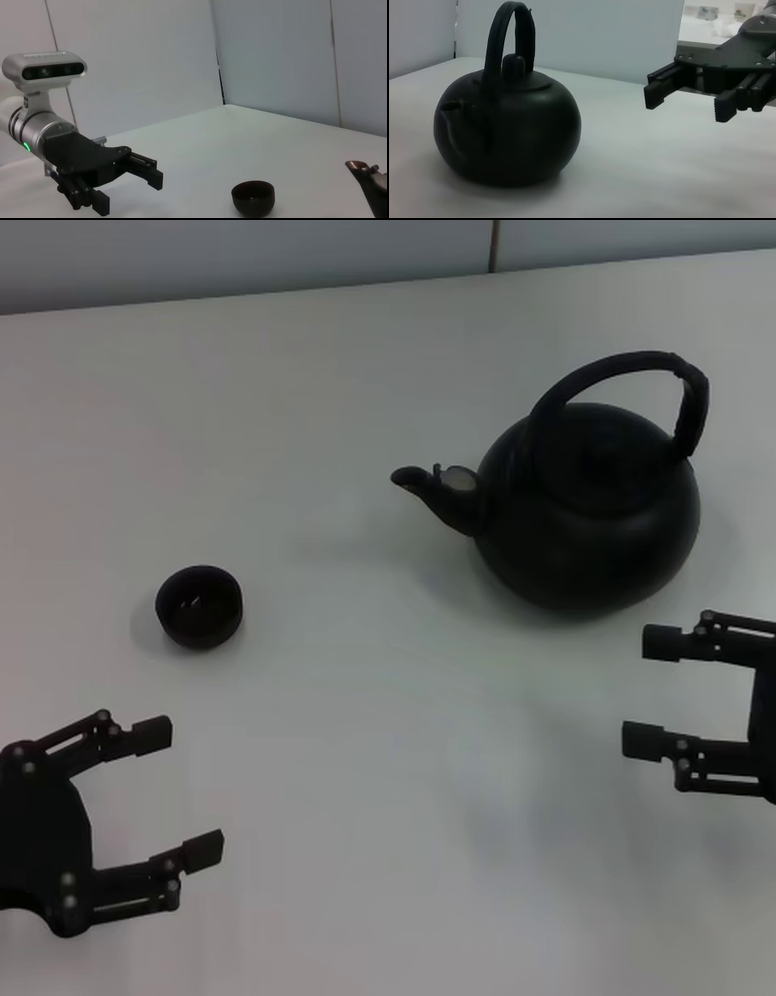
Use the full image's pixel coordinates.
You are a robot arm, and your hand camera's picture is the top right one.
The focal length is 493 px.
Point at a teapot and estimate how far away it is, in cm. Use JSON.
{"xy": [508, 122], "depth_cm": 39.4}
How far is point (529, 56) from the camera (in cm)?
46.6
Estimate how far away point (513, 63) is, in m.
0.428
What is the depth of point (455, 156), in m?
0.404
